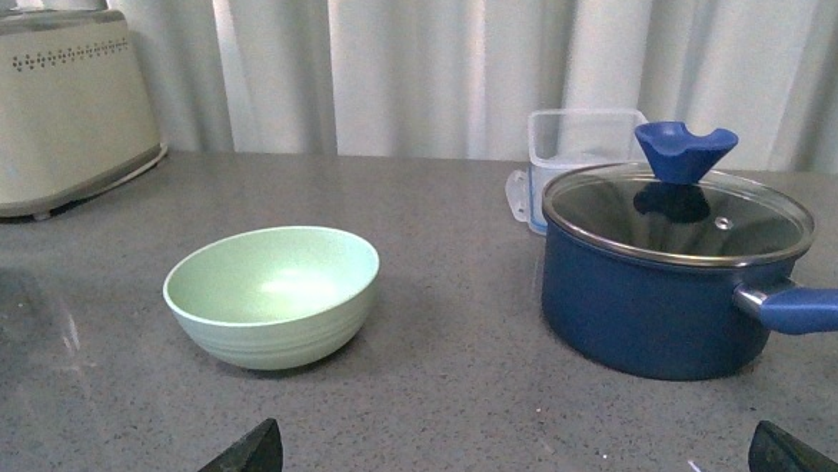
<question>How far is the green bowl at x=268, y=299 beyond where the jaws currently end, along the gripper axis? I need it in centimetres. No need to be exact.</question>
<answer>30</answer>
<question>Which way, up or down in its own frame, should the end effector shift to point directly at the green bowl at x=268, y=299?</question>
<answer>down</answer>
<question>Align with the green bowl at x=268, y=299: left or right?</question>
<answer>left</answer>
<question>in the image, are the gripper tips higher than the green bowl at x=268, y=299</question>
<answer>no</answer>
